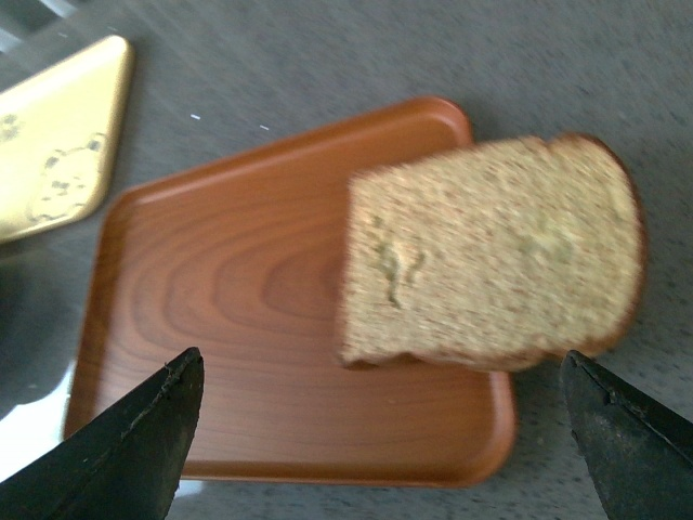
Prompt: depth of the surface at (508, 248)
Response: Close to 20.7 cm.

Prompt: Check if the surface at (177, 284) is closer to camera than the surface at (14, 246).
Response: Yes

Prompt: Which of the surface at (473, 61) and the surface at (399, 258) is at the greater distance from the camera?
Response: The surface at (473, 61) is the farther one.

Prompt: what depth is the surface at (622, 355) at
Response: Estimated at 20.1 cm.

Prompt: Distance, the surface at (622, 355) to the surface at (473, 61)?
Response: They're about 20.4 cm apart.

Prompt: How far off is the surface at (243, 184) from whoever took this picture?
Response: Around 33.0 cm.

Prompt: Compute the norm of the vector from the surface at (177, 284) to the surface at (399, 258).
Response: Close to 17.8 cm.

